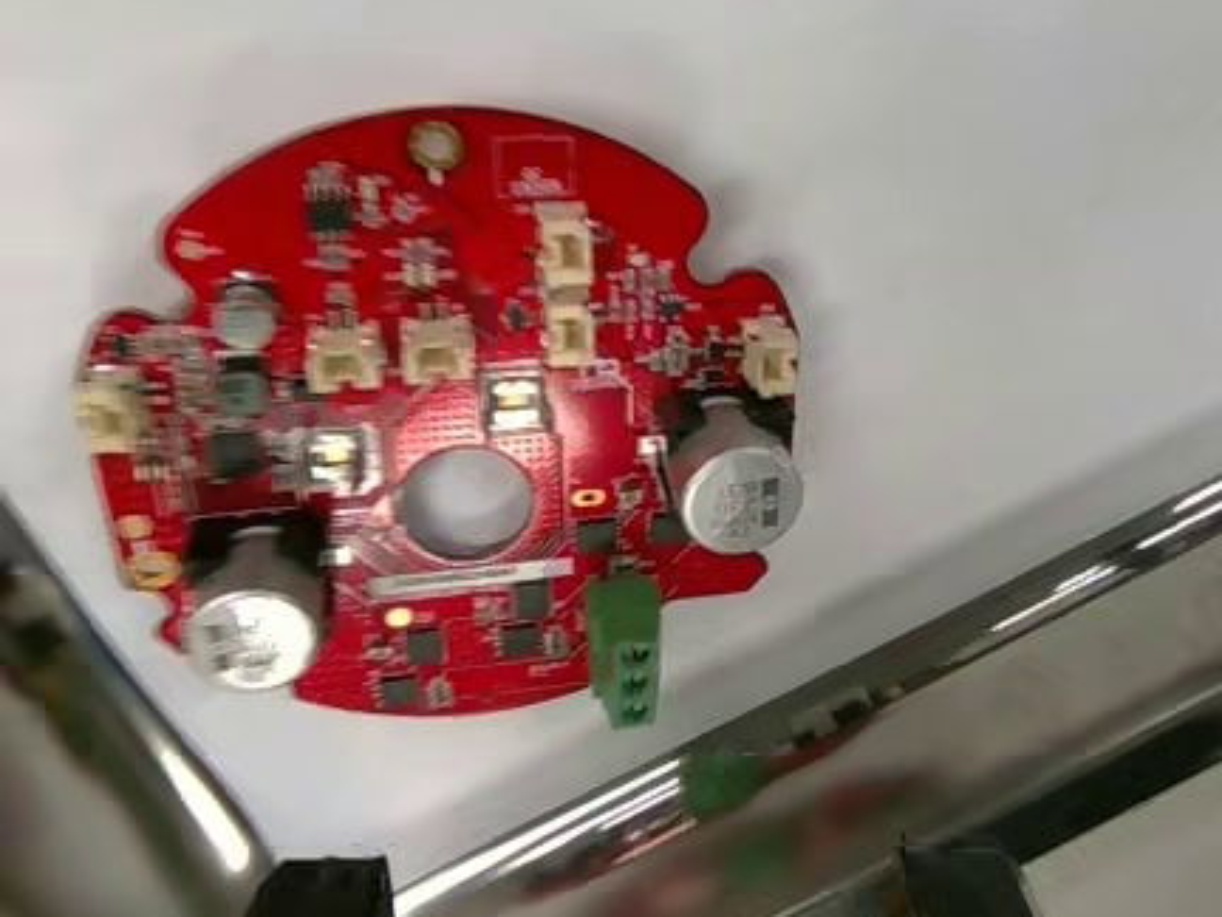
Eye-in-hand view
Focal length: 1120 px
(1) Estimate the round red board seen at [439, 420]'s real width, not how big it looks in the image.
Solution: 8.9 cm.
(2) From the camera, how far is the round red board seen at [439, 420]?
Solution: 14.5 cm.
